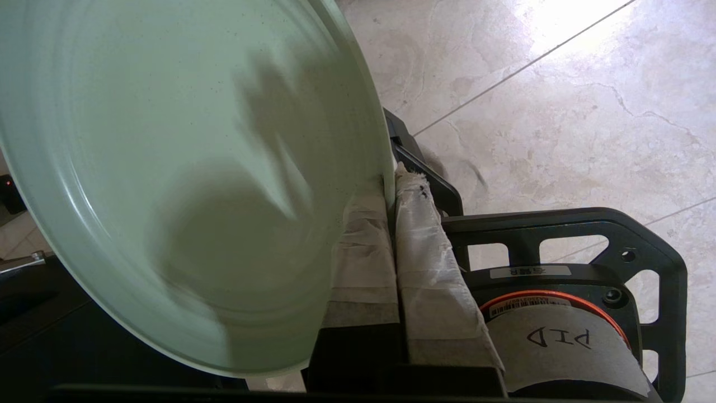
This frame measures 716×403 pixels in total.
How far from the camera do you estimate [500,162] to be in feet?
2.006

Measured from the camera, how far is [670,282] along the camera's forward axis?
0.628ft

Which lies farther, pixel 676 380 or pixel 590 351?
pixel 676 380

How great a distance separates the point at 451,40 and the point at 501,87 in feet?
0.359

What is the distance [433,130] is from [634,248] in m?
0.457

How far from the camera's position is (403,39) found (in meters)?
0.582

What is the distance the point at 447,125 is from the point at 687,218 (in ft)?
1.342

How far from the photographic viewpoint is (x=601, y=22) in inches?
20.03

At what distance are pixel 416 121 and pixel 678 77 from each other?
1.242ft

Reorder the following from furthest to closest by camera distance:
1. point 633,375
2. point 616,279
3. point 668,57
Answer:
point 668,57 → point 616,279 → point 633,375

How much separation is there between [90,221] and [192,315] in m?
0.073

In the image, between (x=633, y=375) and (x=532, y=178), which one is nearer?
(x=633, y=375)

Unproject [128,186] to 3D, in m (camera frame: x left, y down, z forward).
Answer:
(0.124, -0.009, 0.191)

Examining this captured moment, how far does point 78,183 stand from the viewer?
0.604 ft

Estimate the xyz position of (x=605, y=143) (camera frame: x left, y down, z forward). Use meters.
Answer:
(-0.388, -0.095, 0.560)

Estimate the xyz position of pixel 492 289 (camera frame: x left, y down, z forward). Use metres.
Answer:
(-0.072, 0.047, 0.194)

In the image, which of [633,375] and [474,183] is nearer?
[633,375]

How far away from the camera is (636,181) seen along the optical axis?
0.569 m

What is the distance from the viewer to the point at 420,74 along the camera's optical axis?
1.949ft

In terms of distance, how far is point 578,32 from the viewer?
519 mm

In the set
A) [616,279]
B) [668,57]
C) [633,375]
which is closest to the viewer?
[633,375]

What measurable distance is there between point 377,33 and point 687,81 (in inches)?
18.07

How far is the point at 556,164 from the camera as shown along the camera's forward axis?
1.935 feet
